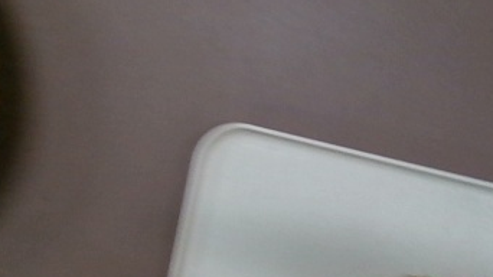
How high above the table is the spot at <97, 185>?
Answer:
0.0 cm
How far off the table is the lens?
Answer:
40.8 cm
